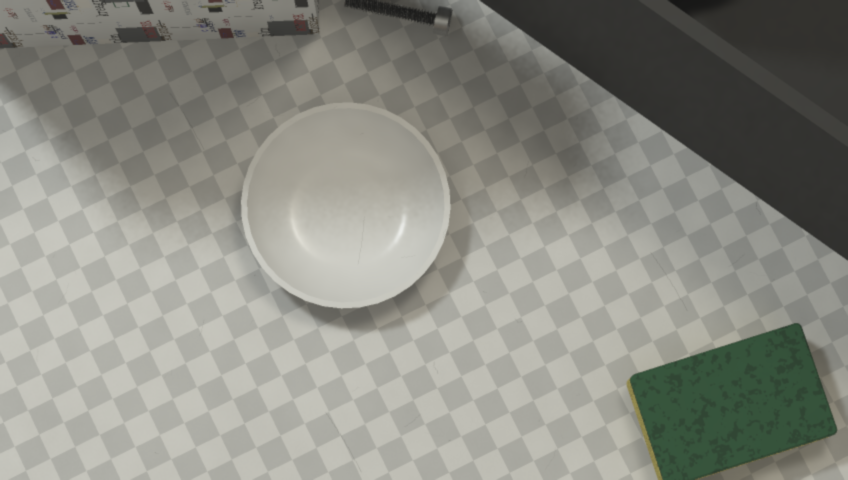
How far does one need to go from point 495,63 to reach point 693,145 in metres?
0.112

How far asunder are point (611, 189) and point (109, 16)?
0.271 meters

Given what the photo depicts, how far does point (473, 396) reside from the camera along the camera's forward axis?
3.629 feet

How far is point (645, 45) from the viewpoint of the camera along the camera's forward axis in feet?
3.341

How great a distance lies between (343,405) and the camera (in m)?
1.105

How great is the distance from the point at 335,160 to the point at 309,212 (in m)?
0.030

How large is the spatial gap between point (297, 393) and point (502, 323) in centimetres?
11.1

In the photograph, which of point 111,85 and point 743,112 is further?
point 111,85

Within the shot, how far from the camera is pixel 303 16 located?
1.102m

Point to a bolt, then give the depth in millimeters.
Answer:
(435, 19), 1124 millimeters

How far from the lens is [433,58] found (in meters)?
1.136

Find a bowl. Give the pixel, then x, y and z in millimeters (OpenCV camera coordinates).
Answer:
[345, 205], at (-40, -18, 1118)

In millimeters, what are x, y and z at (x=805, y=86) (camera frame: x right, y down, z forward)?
(199, -80, 1131)

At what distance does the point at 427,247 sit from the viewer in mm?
1102

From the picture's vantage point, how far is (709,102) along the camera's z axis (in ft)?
3.385

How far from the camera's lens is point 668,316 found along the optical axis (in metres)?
1.113

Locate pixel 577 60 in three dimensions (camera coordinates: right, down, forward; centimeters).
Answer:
(7.9, -9.3, 111.9)

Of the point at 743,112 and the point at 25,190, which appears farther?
the point at 25,190
